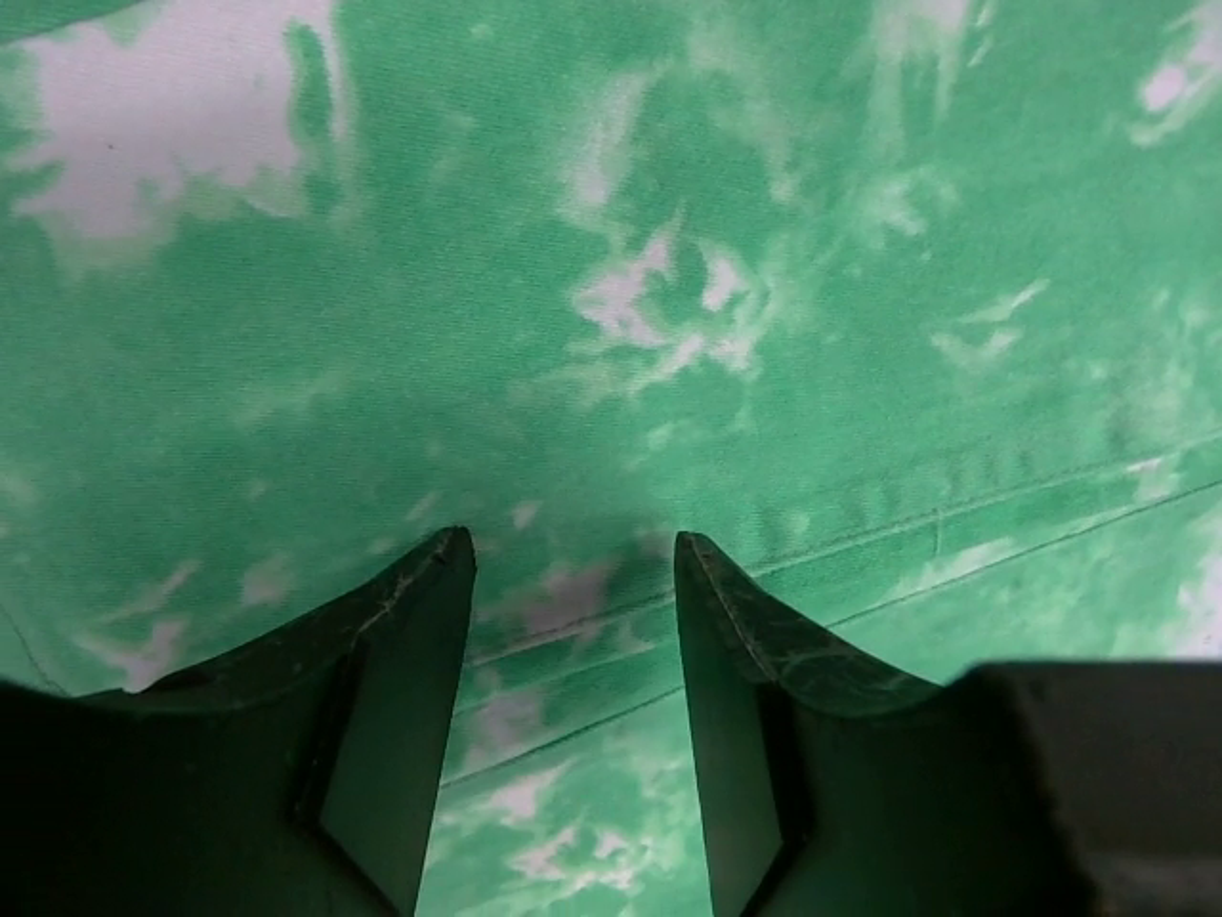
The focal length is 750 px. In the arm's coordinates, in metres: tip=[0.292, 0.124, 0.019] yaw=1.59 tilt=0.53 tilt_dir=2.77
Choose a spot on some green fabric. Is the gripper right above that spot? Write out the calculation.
Green fabric: pixel (837, 287)
Going straight down, the gripper lands at: (568, 545)
Error right in the picture ≈ 0.053 m
Error up in the picture ≈ 0.050 m
Picture right, in the arm's axes = (cos(yaw), sin(yaw)) = (cos(1.59), sin(1.59)) = (-0.019, 1.000)
Picture up, in the arm's axes = (-sin(yaw), cos(yaw)) = (-1.000, -0.019)
Move = error right × picture right + error up × picture up = 0.053 × (-0.019, 1.000) + 0.050 × (-1.000, -0.019) = (-0.051, 0.052) m
New position = tip + move = (0.292, 0.124) + (-0.051, 0.052) = (0.241, 0.176) m
Distance to move = √((-0.051)² + 0.052²) = 0.073 m
Lined up (within 0.02 m)? 0.073 ≥ 0.02, so no
